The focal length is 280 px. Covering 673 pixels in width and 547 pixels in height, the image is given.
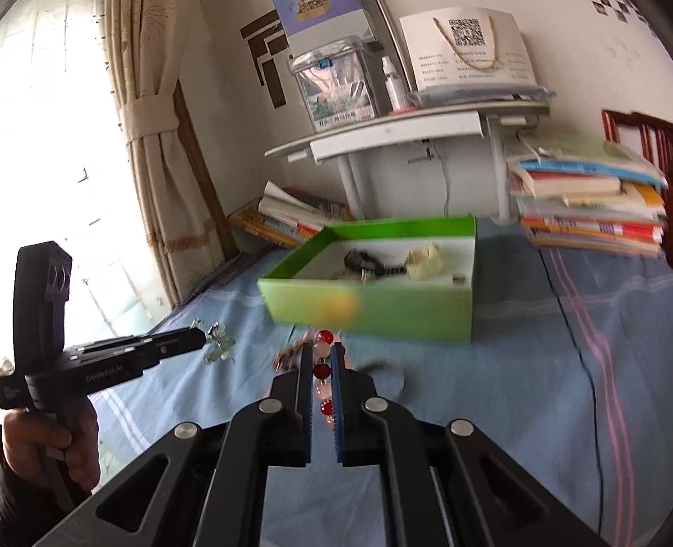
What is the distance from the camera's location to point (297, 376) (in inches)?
3.75

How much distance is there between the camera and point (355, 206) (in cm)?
64.6

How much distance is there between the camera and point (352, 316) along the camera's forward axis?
32.0 cm

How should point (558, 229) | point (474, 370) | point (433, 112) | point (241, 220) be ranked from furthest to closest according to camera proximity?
point (241, 220)
point (558, 229)
point (433, 112)
point (474, 370)

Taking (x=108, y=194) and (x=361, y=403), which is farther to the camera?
(x=108, y=194)

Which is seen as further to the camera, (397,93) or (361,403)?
(397,93)

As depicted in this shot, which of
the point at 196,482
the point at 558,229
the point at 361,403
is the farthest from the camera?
the point at 558,229

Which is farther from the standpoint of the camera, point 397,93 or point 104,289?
point 104,289

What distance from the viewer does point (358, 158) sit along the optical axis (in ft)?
2.08

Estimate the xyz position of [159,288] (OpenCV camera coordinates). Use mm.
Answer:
(-431, 35, 579)

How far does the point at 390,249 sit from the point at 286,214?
0.26m

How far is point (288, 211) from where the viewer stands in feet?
1.97

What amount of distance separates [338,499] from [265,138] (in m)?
0.80

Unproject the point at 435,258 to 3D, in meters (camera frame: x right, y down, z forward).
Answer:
(0.145, -0.022, 0.388)

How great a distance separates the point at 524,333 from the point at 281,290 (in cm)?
30.2

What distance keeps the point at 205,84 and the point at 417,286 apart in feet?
2.48

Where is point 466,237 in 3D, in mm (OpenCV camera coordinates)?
(206, -58, 403)

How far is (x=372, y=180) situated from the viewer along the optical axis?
66.2cm

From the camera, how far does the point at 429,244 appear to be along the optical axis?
0.43 m

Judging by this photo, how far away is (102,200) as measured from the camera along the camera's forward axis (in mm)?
468

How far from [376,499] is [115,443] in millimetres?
333

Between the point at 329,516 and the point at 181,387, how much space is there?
0.875 ft

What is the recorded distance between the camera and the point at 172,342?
17.5 centimetres
